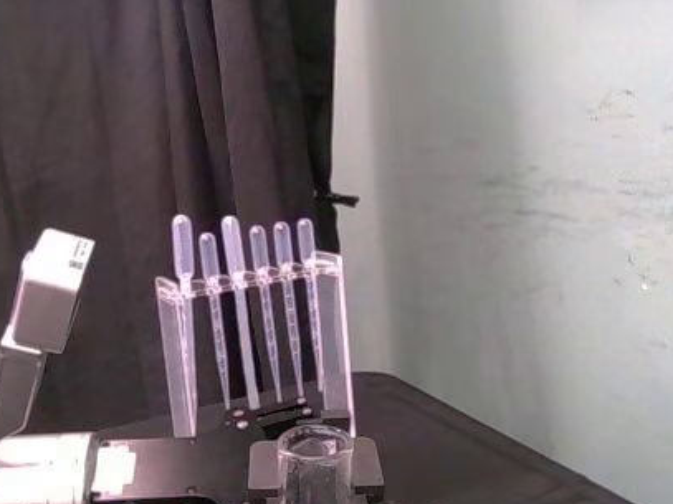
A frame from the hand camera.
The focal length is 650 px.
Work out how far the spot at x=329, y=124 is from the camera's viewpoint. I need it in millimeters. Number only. 1198
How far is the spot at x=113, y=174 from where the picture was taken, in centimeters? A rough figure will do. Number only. 112
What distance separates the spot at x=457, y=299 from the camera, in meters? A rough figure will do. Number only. 1.19
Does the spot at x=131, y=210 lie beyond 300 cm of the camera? No
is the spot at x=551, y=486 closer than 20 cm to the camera No
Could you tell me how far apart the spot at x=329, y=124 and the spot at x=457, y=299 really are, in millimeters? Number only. 390
